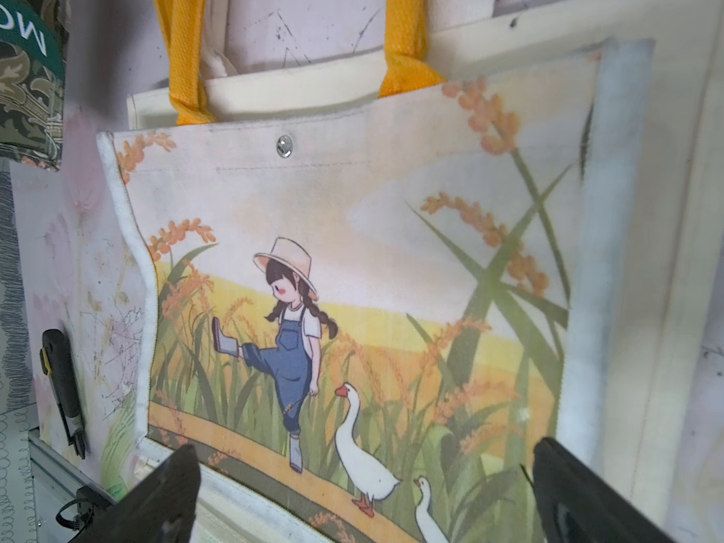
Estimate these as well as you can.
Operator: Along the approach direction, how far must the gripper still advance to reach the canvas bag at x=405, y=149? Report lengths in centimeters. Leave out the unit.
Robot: 10
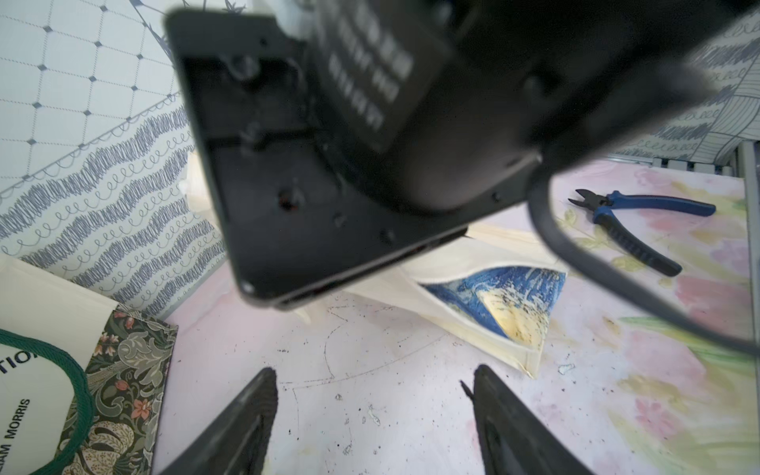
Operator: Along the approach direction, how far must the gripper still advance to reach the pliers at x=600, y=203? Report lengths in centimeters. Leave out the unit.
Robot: 30
